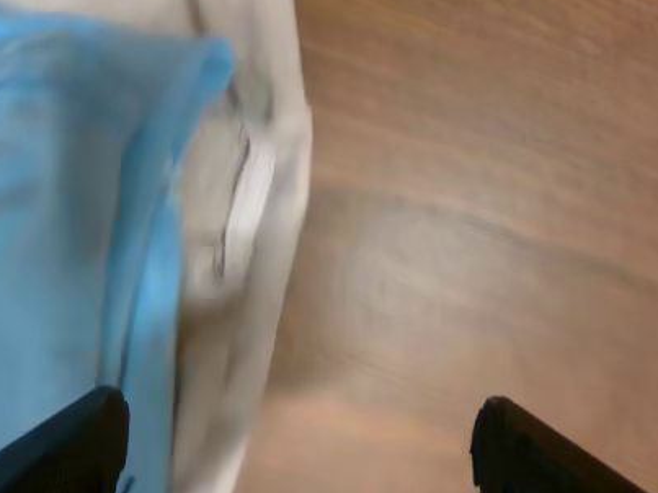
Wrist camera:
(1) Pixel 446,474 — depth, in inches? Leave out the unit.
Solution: 8.9
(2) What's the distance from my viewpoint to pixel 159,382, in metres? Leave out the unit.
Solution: 0.144
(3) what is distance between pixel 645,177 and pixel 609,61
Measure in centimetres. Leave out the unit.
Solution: 5.1
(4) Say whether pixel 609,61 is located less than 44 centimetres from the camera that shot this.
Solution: Yep
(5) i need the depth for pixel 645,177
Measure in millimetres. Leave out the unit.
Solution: 229
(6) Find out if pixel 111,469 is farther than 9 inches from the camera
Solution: Nope
